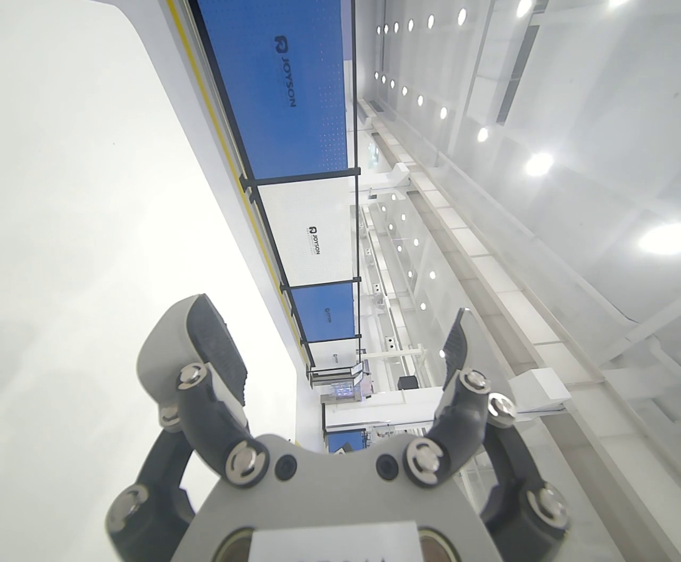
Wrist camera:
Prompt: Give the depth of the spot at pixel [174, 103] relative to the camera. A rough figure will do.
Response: 52 inches

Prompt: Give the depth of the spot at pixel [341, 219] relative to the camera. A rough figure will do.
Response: 98 inches

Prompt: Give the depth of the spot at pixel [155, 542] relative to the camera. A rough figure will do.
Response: 2 inches

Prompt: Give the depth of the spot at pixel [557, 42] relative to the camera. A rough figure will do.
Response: 85 inches

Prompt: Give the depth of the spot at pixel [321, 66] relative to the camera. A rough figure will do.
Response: 66 inches

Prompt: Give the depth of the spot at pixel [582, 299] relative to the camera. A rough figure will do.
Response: 98 inches

